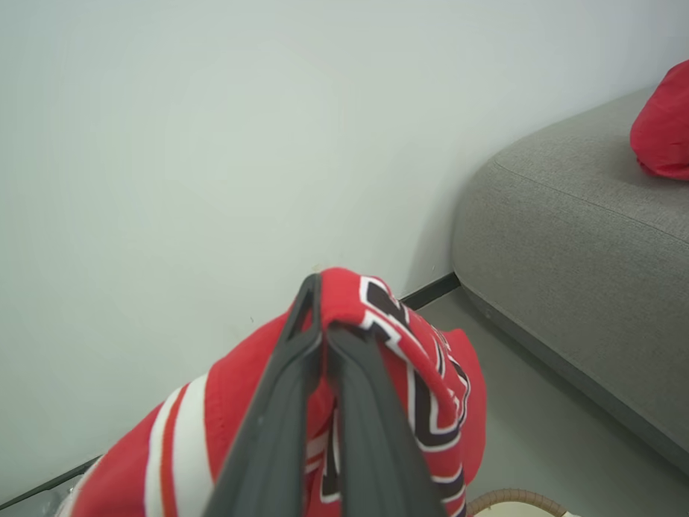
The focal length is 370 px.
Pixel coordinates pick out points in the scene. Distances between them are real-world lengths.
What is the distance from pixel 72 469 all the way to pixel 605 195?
80.9 cm

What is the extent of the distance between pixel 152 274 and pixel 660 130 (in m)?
0.575

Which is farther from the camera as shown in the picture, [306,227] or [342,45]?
[306,227]

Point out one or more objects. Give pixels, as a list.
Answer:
- jersey (398, 376)

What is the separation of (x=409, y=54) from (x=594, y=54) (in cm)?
40.8

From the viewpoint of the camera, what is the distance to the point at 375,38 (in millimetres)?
416

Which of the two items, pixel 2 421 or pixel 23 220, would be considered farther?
pixel 2 421

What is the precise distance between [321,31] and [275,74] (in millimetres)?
68

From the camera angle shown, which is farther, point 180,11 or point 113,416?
point 113,416

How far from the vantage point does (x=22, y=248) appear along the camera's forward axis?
335 mm

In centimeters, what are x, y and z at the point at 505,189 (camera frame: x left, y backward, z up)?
(-22.5, -51.5, 9.5)

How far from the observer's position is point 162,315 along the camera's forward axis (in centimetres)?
45.8

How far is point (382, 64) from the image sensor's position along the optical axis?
1.435ft

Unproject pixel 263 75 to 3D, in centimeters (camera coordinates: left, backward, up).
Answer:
(8.6, -37.3, 19.4)

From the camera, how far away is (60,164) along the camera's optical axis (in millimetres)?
318

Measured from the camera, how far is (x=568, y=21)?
55.5cm

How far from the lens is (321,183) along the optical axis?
0.480 meters

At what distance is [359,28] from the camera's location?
39.9 cm
